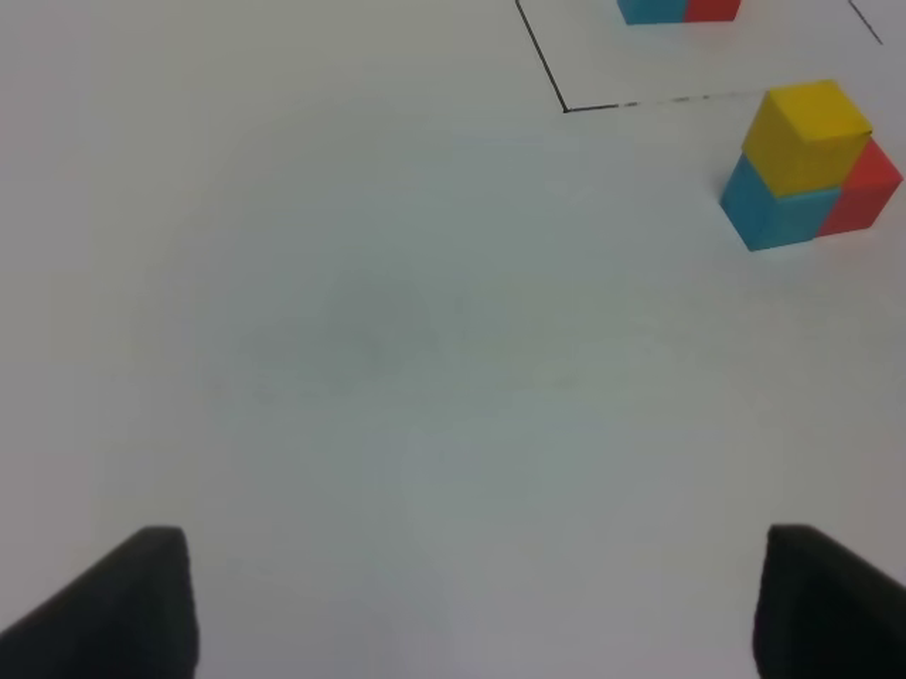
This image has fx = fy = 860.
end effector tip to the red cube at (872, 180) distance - 40.6 centimeters
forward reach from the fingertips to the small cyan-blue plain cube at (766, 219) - 33.8 centimeters
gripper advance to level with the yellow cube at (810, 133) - 31.3 centimeters
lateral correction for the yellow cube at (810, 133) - right
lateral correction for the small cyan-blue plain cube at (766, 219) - right 15.8 centimeters
